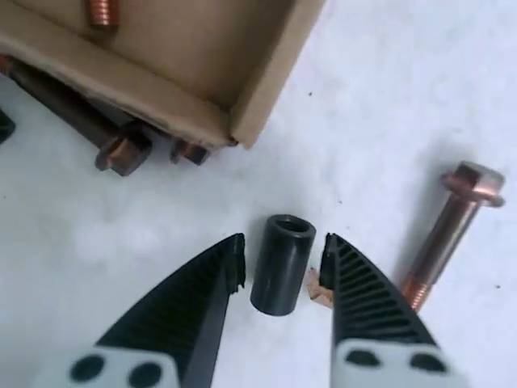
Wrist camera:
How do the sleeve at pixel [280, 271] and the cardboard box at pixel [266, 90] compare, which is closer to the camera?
cardboard box
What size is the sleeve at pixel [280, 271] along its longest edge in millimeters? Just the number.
40
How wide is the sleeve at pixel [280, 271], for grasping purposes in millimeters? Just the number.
19
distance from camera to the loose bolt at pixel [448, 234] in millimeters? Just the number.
140
